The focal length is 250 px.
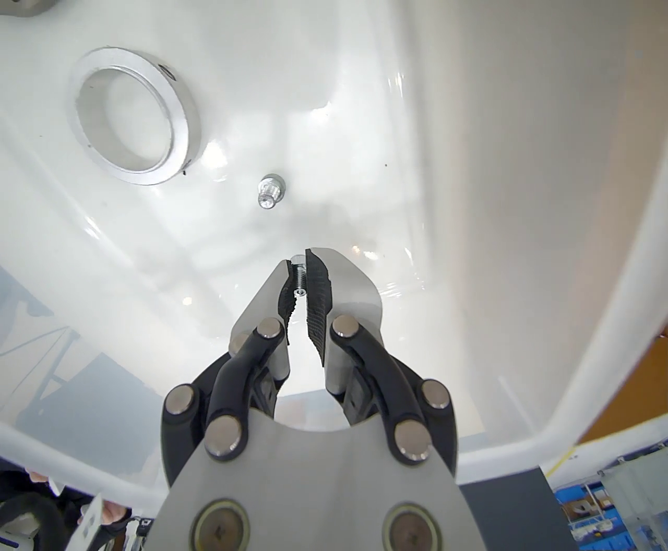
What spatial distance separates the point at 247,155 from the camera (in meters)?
0.114

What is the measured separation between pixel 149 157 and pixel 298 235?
7.8cm

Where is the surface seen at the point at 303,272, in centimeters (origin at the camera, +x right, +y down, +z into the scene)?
(-0.8, 0.4, 12.5)

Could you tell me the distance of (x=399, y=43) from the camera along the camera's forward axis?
9.0 cm

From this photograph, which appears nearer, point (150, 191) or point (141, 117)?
point (141, 117)

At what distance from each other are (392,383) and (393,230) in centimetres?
8.9

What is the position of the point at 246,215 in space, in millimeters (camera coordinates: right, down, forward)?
(-39, -26, 132)

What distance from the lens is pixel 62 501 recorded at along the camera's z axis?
0.686m

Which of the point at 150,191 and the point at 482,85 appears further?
the point at 150,191

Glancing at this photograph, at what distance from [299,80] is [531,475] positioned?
1.055 metres

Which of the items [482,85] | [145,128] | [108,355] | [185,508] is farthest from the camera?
[108,355]

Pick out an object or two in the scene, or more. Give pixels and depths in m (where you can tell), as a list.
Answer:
- tiny bolt [301, 279]: 0.124 m
- silver ring [134, 116]
- loose bolt [271, 191]: 0.117 m

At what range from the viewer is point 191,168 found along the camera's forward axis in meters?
0.118

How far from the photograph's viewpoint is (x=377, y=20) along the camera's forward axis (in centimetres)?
8.6

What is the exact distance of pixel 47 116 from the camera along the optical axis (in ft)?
0.336

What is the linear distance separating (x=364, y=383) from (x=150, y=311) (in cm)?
16.6

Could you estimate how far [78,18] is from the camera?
8.2 centimetres

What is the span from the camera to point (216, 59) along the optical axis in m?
0.093
